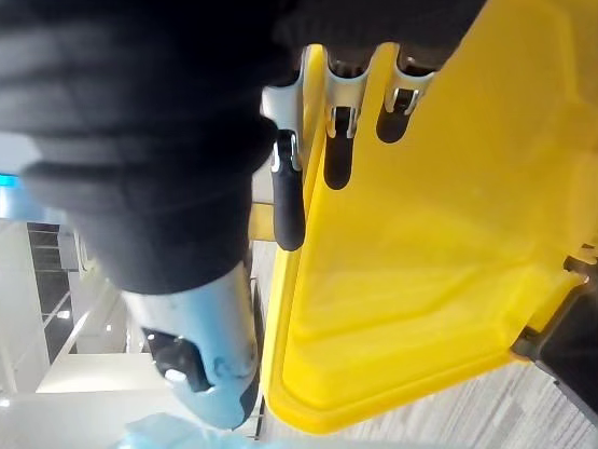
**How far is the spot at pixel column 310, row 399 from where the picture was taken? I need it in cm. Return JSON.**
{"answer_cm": 22.2}

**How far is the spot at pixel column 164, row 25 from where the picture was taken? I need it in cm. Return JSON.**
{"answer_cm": 3.9}

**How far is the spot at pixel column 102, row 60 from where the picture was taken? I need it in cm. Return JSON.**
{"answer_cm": 4.0}

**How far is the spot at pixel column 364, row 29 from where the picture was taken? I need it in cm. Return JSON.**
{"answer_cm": 6.2}

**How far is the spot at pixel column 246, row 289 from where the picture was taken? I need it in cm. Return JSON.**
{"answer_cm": 7.1}

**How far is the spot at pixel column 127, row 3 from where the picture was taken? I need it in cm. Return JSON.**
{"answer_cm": 3.7}

